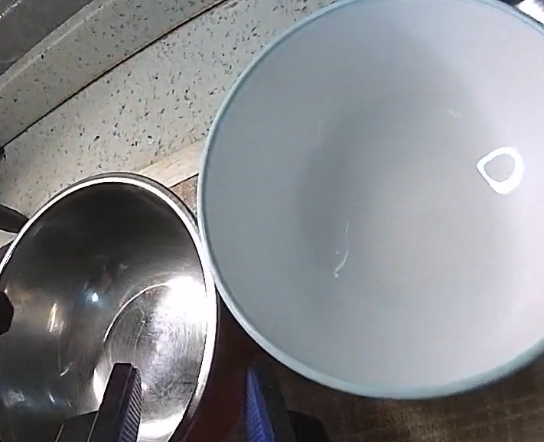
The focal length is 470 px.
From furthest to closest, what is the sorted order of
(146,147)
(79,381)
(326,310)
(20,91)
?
(20,91)
(146,147)
(79,381)
(326,310)

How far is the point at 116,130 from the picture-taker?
0.937ft

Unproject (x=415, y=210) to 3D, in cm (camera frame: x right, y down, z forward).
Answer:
(4.2, -0.3, 13.6)

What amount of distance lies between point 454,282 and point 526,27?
0.069 metres

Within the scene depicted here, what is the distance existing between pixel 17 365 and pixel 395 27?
0.582 feet

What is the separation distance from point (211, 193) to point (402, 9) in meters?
0.076

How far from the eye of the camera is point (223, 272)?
11.7cm

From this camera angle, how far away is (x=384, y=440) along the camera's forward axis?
139 mm

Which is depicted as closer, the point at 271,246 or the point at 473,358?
the point at 473,358

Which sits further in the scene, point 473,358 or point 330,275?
point 330,275

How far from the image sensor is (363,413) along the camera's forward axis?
0.475ft

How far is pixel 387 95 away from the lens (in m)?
0.134

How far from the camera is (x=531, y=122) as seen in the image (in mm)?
107

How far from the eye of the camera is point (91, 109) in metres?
0.305

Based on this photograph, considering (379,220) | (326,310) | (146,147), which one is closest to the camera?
(326,310)

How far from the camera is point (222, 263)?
4.69 inches

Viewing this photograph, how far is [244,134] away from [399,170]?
47mm

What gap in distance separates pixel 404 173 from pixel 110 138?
209 millimetres

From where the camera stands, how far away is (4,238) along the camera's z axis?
30.9cm

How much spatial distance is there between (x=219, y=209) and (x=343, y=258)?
38 mm

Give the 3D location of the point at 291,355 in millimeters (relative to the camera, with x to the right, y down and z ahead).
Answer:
(5, 29, 101)

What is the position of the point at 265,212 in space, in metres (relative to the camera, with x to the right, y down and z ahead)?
(-0.002, -0.002, 0.135)

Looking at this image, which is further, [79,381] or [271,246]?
[79,381]
